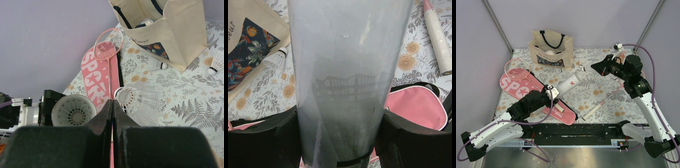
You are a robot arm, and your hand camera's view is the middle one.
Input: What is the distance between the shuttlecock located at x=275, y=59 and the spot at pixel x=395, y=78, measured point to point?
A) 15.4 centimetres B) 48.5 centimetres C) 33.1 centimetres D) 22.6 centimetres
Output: C) 33.1 centimetres
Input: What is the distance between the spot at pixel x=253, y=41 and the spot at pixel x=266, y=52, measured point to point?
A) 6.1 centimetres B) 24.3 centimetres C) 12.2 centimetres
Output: A) 6.1 centimetres
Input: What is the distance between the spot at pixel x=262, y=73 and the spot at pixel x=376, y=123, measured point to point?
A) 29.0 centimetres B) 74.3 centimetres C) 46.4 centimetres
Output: C) 46.4 centimetres
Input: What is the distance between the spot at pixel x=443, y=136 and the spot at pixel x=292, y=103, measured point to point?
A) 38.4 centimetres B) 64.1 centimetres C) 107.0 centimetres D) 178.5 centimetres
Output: A) 38.4 centimetres
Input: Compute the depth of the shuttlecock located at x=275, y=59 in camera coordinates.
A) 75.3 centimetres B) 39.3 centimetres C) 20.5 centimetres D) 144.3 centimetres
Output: B) 39.3 centimetres
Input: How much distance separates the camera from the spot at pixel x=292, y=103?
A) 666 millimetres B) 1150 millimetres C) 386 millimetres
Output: C) 386 millimetres
